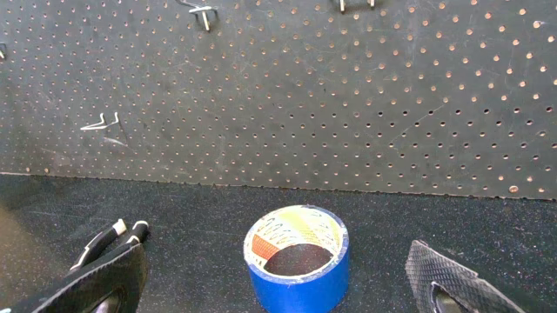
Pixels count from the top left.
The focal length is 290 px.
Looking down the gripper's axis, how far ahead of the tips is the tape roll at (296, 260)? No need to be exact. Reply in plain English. Along where the gripper points, the separation between its tips and the tape roll at (296, 260) is 0.11 m.
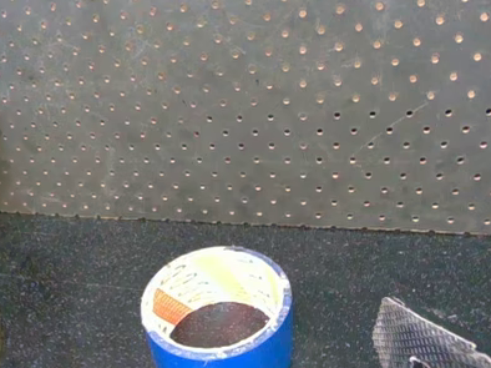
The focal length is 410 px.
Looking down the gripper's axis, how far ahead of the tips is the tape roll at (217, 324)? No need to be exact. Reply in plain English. Along where the gripper points, the separation between its tips and the tape roll at (217, 324) is 0.11 m.
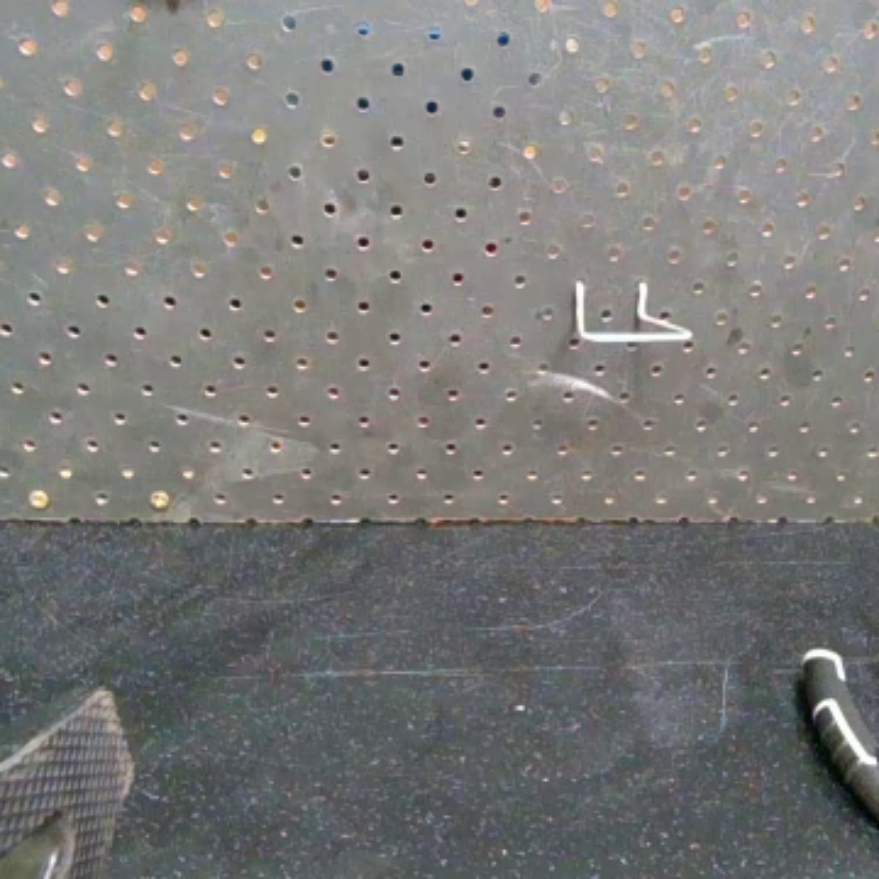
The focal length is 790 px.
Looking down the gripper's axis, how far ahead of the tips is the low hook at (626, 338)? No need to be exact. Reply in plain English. Along where the gripper points, the separation between its tips and the low hook at (626, 338) is 0.26 m.
